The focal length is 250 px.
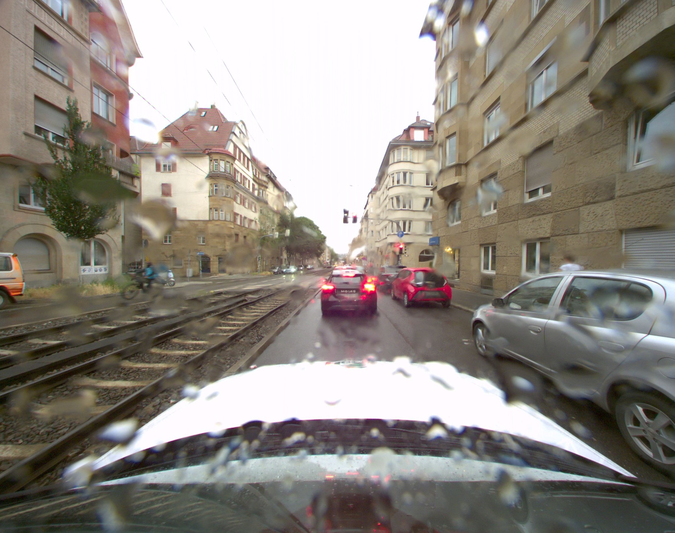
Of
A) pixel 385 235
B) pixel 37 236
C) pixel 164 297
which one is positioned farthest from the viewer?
pixel 385 235

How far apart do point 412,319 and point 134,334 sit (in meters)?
7.73

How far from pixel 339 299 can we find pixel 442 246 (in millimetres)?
12423

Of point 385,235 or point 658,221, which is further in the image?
point 385,235

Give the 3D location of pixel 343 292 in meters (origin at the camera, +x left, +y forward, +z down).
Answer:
(-0.04, 7.69, 0.83)

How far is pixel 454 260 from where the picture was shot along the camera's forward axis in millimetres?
17176

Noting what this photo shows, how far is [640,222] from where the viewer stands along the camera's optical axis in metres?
5.78

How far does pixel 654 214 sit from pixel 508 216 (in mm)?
4985

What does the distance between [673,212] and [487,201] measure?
7.69m

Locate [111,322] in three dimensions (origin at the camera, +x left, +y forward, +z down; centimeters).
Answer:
(667, 729, 164)

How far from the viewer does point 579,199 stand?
7.26 m

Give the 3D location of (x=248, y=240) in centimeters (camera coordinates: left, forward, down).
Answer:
(1594, 4270, -412)

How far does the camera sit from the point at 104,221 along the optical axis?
13.3 m

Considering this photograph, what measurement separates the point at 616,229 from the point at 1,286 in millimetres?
18849

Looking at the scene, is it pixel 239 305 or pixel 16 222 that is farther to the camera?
pixel 16 222

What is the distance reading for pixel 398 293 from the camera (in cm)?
1045

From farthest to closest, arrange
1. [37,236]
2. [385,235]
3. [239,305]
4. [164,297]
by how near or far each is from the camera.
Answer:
[385,235]
[37,236]
[164,297]
[239,305]

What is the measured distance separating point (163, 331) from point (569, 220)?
11645 mm

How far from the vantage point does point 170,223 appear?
34506mm

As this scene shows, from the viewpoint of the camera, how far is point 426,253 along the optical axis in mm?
38990

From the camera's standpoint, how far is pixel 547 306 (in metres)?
2.95

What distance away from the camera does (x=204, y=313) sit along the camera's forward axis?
26.5 ft

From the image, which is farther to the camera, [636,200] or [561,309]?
[636,200]
